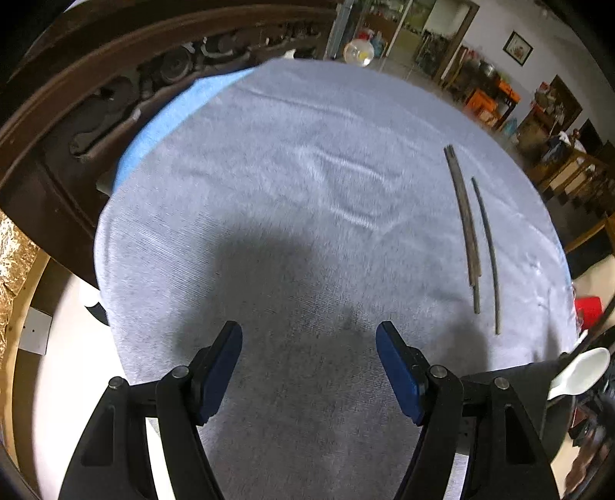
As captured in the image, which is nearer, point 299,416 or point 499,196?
point 299,416

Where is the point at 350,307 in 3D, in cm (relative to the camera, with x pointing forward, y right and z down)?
(17.2, 3.4, 3.2)

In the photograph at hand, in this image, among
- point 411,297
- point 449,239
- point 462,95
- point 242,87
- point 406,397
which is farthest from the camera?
point 462,95

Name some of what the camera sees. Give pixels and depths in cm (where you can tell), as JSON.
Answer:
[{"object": "grey cloth", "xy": [291, 215], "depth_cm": 19.3}, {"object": "carved dark wooden sideboard", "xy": [115, 96]}, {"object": "dark holder", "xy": [538, 384]}, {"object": "white spoon", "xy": [580, 370]}, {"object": "blue undercloth", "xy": [172, 115], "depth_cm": 22.1}]

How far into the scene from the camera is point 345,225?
0.200 metres

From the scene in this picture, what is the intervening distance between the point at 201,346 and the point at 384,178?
0.784 ft

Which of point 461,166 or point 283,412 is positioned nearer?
point 283,412

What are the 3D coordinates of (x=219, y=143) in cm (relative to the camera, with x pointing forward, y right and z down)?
(21.3, -9.0, -12.8)

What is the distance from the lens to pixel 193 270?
0.520 feet

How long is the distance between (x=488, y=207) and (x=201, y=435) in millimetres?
440

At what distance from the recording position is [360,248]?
0.636 ft

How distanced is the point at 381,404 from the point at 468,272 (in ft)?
0.553

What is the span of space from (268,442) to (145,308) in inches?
4.97

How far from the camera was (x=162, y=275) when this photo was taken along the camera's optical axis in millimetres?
151

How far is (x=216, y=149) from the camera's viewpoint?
209mm

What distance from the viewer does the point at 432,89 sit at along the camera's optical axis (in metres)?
2.371

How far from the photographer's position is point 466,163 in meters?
0.315

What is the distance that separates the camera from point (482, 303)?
201mm
